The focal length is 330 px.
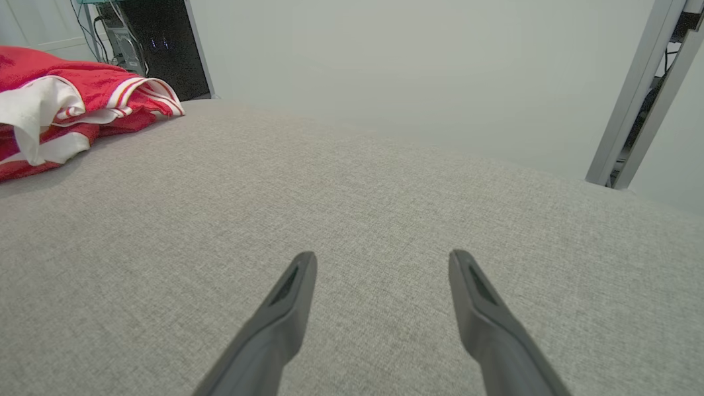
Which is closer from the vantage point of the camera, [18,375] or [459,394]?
[459,394]

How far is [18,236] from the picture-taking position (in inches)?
9.15

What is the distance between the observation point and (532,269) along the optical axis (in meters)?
0.174

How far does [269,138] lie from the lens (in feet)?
1.193

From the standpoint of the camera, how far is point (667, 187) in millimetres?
458

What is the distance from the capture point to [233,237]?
211mm

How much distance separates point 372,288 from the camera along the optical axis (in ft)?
0.548

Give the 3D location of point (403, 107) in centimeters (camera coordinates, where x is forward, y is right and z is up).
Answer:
(66.7, 10.5, 18.0)

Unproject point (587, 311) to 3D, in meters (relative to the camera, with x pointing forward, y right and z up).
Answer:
(0.147, 0.116, -0.056)

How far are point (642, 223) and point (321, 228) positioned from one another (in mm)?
229

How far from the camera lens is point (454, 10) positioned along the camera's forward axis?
1.766 ft

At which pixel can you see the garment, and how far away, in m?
(46, 112), 0.310 m

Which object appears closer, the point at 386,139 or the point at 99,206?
the point at 99,206

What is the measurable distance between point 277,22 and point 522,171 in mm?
669

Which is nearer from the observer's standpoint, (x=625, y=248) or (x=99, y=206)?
(x=625, y=248)

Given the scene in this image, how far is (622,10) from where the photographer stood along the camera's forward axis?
0.414 metres

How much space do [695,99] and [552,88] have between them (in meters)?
0.183

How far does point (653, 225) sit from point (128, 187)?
401mm
